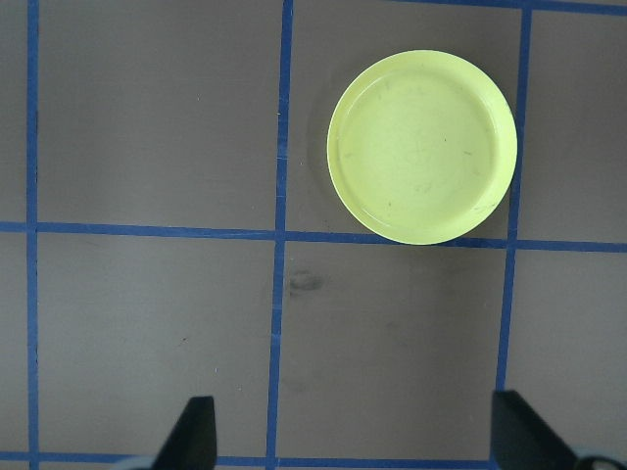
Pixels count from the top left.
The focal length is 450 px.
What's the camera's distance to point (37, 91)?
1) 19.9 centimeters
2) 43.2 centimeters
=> 2
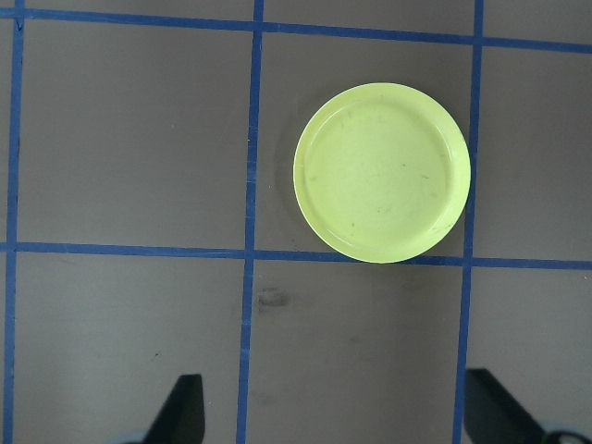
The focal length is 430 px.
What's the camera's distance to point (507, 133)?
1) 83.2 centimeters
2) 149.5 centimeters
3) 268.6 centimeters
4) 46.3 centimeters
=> 4
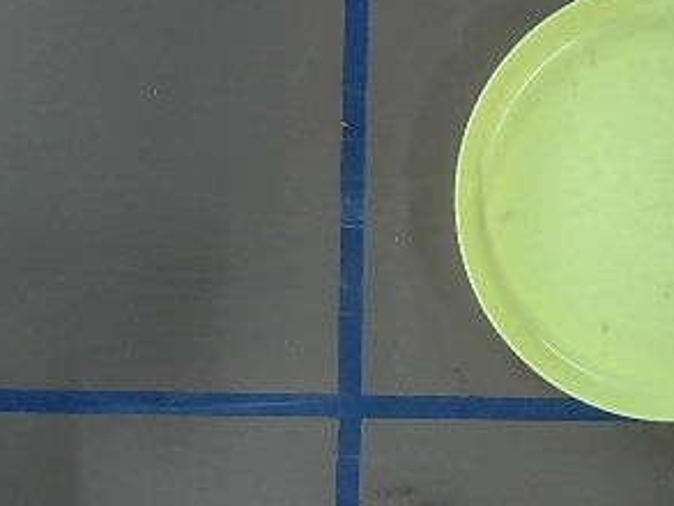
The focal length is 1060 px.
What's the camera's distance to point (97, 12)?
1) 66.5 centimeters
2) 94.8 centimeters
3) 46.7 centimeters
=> 3
